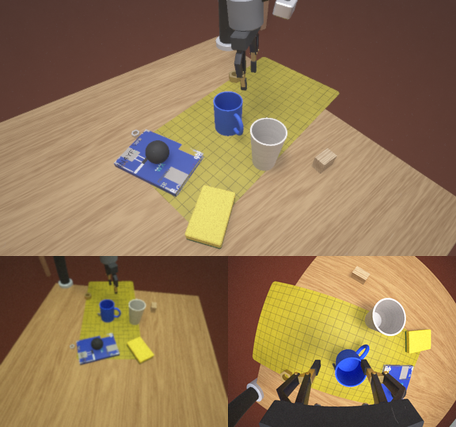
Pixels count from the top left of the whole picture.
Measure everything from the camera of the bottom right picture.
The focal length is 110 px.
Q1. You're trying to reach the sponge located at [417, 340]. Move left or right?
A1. Right

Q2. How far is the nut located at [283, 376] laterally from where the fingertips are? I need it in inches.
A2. Left: 7.6in

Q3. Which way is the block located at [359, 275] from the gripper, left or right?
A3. Right

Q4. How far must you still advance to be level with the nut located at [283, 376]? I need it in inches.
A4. About 5.0in

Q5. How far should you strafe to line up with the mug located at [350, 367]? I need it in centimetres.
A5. Right: 3.1cm

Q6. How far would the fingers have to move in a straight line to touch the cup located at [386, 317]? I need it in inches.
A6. About 7.6in

